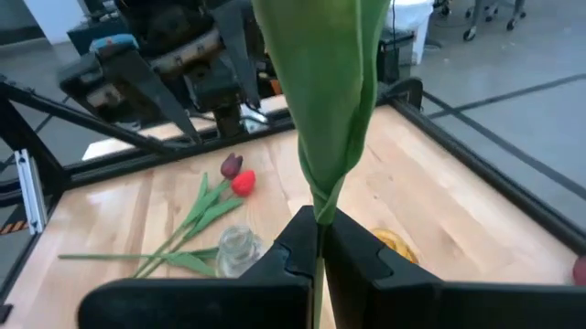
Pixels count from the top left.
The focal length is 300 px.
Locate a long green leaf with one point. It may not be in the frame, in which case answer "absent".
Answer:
(x=322, y=100)
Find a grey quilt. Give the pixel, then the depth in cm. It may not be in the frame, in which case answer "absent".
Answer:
absent
